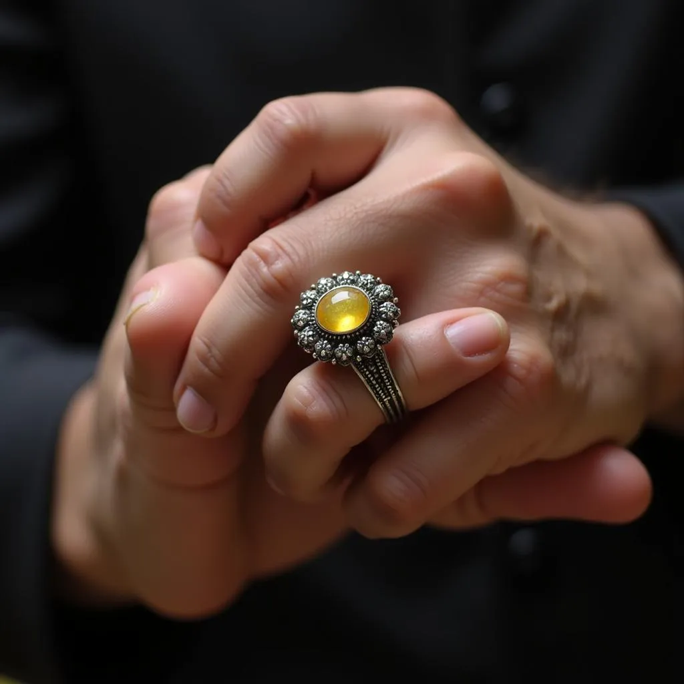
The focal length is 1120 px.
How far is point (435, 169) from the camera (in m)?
0.245
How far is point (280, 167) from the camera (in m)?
0.247
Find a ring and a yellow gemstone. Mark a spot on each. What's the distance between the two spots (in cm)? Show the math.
Ring: at (353, 331), depth ~ 22.8 cm
Yellow gemstone: at (343, 310), depth ~ 23.0 cm
Offset across the image ~ 0.5 cm
Depth offset = 23.0 - 22.8 = 0.2 cm
Distance = sqrt(offset across the image**2 + depth offset**2) = sqrt(0.5**2 + 0.2**2) = 0.5 cm
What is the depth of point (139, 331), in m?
0.241
